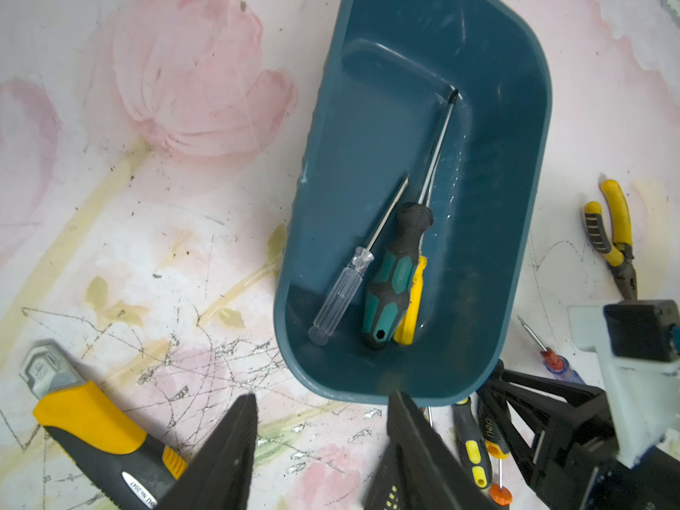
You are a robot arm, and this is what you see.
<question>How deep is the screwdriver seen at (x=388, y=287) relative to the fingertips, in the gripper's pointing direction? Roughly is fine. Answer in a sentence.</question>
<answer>Along where the gripper points, the separation between its tips and the screwdriver seen at (x=388, y=287) is 4 in.</answer>
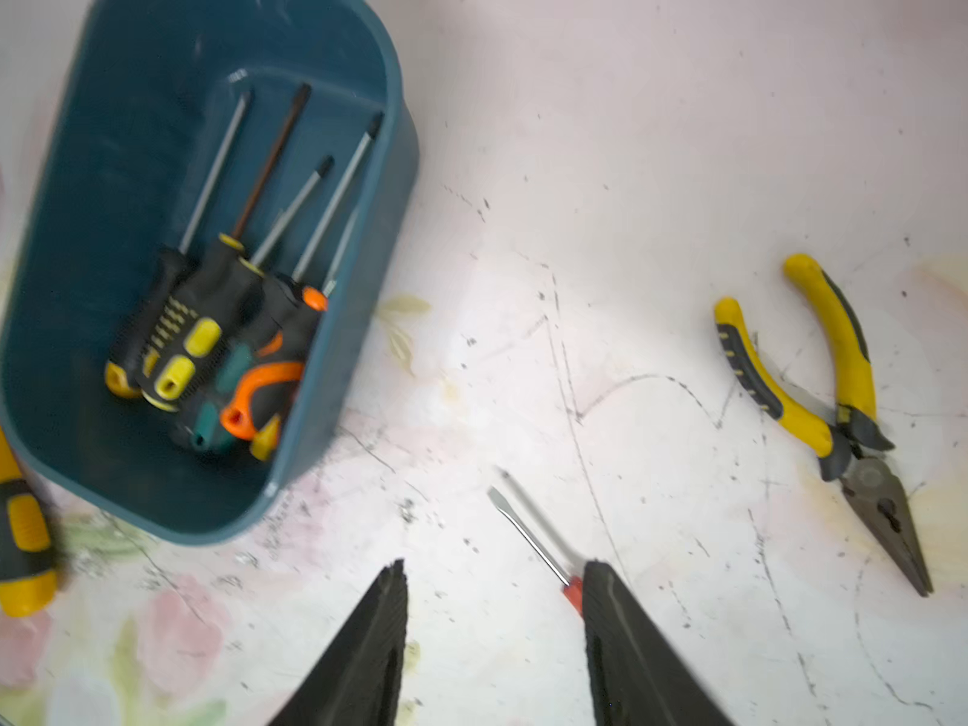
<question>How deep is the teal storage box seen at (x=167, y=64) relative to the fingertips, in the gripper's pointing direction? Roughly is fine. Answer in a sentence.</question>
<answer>Along where the gripper points, the separation between its tips and the teal storage box seen at (x=167, y=64) is 8 in.</answer>
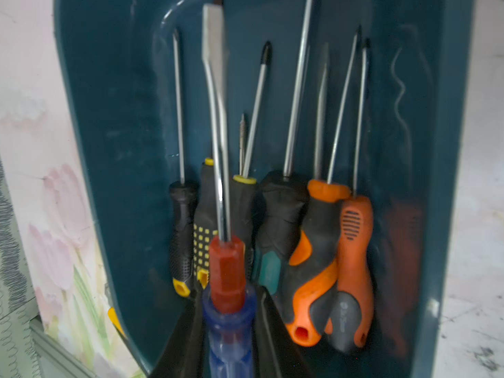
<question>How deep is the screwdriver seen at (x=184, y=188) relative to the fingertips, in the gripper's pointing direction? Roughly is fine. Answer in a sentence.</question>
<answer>Along where the gripper points, the separation between its tips and the screwdriver seen at (x=184, y=188) is 3 in.</answer>
